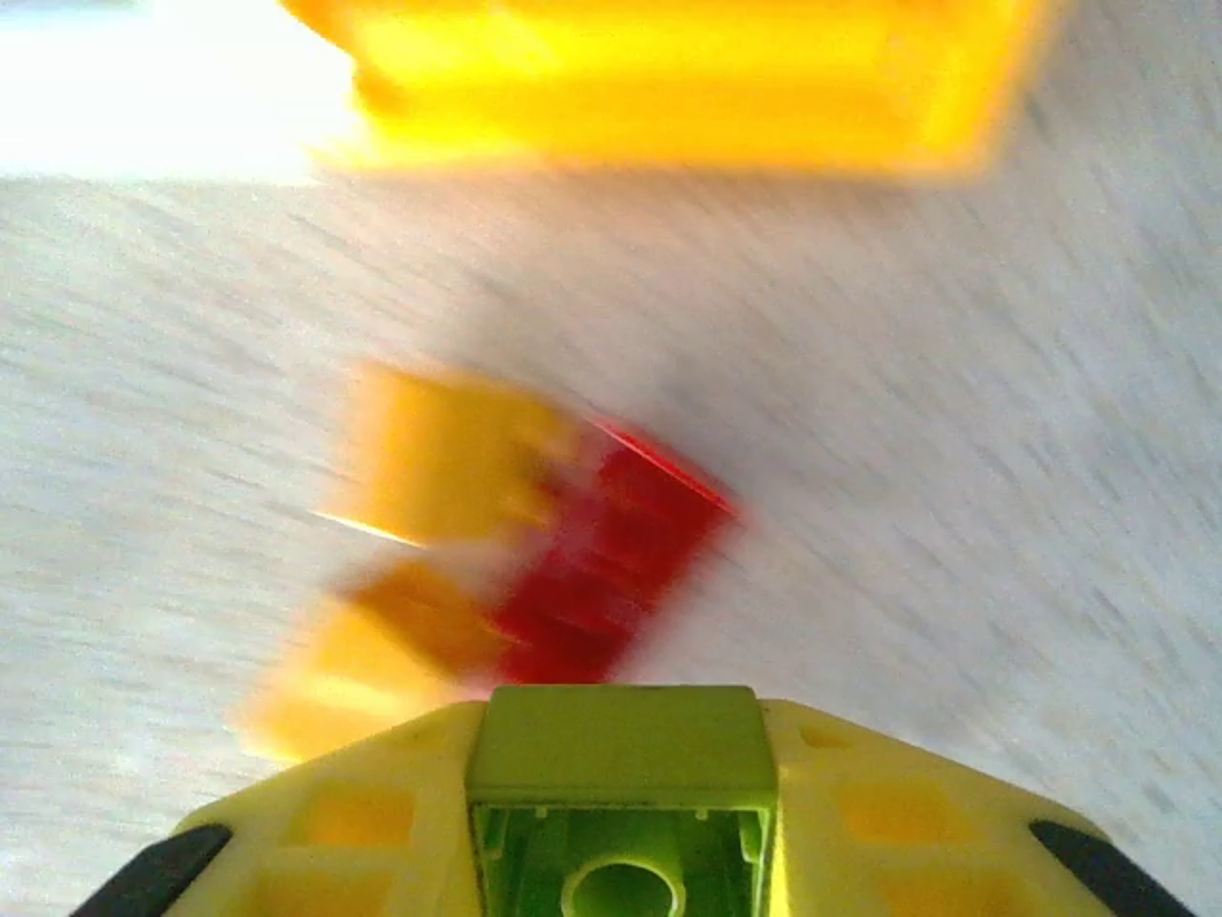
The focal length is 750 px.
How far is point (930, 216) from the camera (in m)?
0.149
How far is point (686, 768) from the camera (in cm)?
7.2
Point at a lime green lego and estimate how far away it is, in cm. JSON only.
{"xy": [652, 822], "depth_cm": 7.6}
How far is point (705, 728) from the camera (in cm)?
7.8
